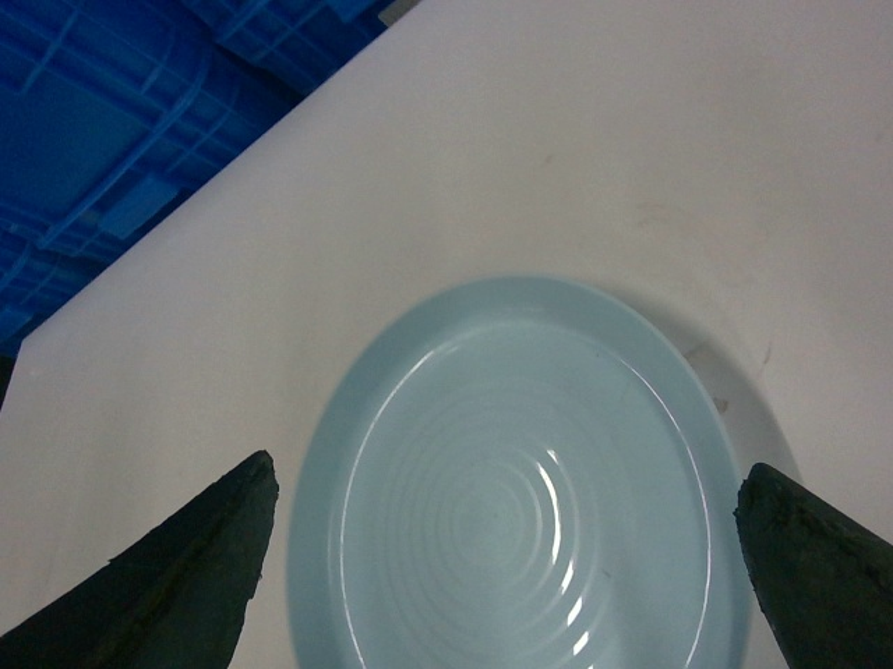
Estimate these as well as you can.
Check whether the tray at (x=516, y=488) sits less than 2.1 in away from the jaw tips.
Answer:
No
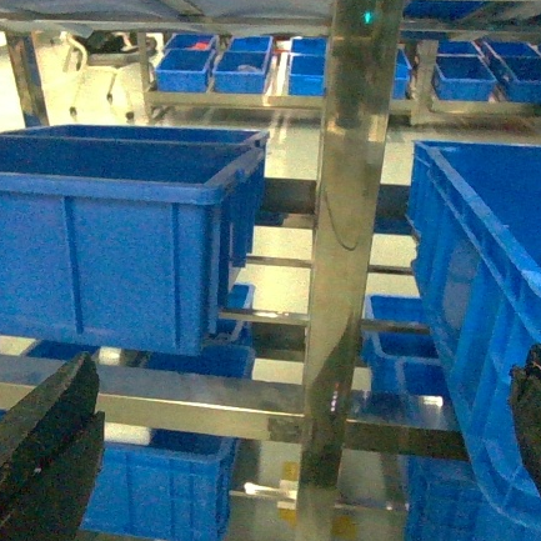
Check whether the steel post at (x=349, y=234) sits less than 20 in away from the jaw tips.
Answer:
Yes
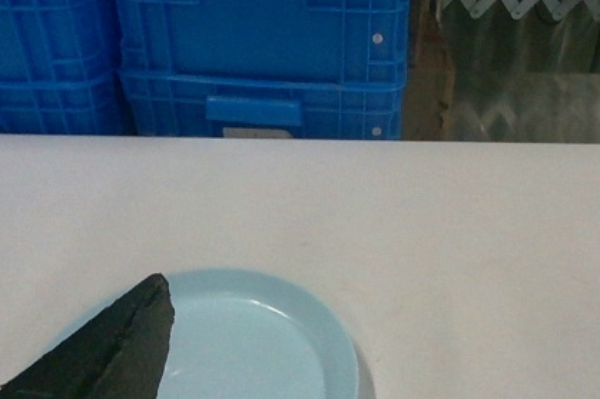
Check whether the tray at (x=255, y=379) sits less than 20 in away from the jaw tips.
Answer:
Yes
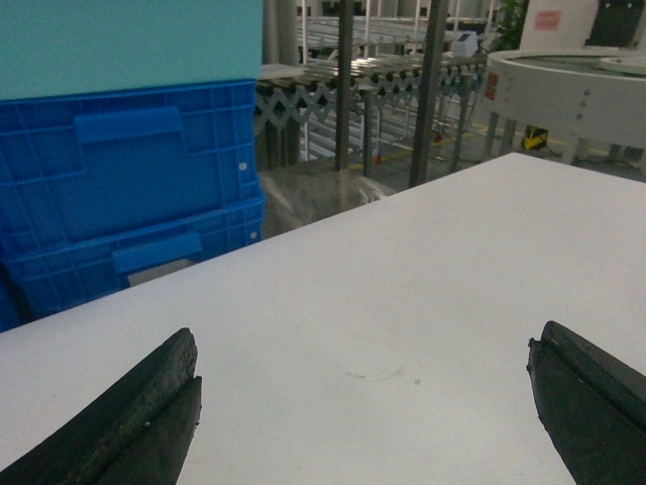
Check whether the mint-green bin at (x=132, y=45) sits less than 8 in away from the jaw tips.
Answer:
No
